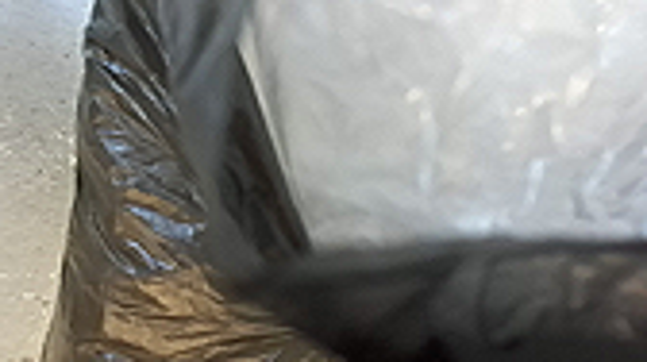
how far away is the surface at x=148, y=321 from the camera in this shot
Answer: The camera is 5.5 inches from the surface at x=148, y=321.
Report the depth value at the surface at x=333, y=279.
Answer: Maybe 5.8 inches.
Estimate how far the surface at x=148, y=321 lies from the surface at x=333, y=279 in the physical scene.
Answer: Roughly 3.0 inches.
